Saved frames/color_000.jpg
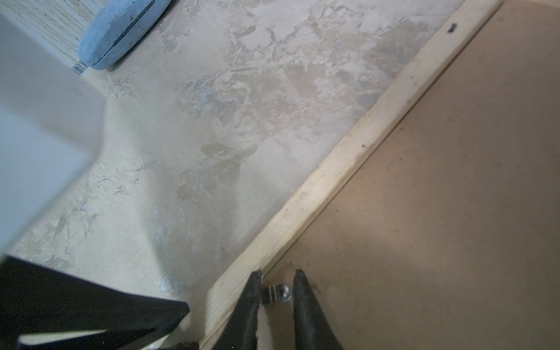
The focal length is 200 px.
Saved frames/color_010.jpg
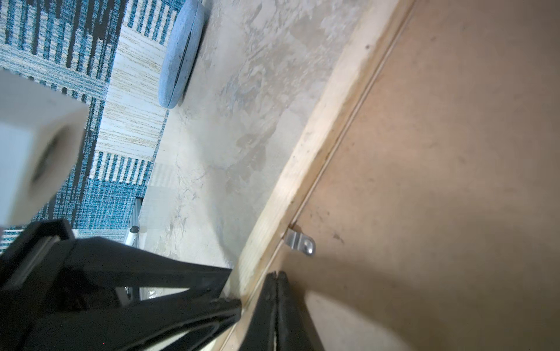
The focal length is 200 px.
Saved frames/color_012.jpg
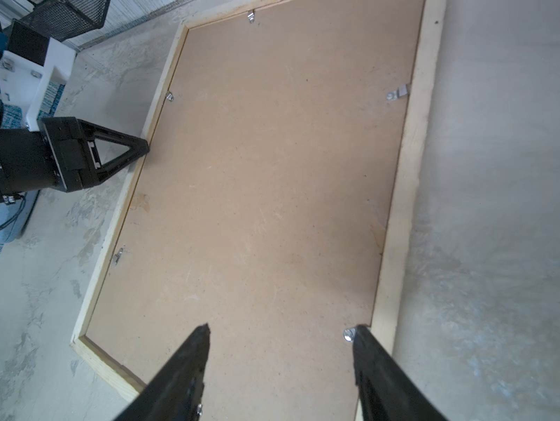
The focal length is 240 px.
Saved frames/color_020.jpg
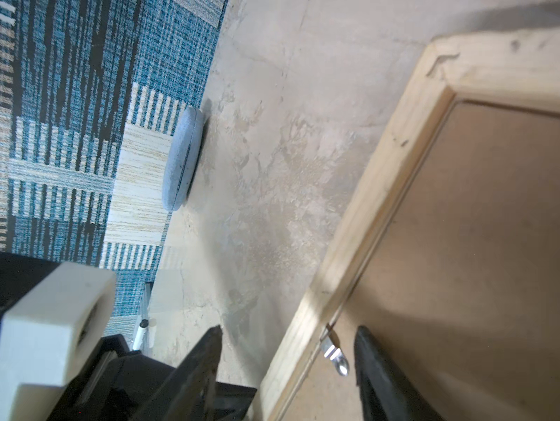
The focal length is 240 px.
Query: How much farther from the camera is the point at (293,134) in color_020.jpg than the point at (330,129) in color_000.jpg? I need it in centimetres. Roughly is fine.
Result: 5 centimeters.
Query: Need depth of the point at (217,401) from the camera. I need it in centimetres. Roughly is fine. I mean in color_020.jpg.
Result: About 15 centimeters.
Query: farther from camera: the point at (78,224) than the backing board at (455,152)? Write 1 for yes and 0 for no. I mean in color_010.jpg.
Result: 1
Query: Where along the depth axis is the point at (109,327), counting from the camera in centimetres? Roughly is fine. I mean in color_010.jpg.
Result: About 8 centimeters.
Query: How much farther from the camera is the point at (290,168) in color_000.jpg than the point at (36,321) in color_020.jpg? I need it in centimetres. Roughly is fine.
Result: 5 centimeters.
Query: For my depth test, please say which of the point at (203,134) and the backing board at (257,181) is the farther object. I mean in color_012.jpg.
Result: The point at (203,134).
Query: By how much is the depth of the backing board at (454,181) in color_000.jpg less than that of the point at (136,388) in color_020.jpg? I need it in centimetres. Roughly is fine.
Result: 4 centimeters.
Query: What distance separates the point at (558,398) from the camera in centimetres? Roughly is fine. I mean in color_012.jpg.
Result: About 13 centimeters.
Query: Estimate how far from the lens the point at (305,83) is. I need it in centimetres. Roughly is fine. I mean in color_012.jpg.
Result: About 24 centimeters.
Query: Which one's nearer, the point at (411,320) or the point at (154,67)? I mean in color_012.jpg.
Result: The point at (411,320).
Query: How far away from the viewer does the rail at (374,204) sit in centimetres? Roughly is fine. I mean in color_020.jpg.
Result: About 10 centimeters.
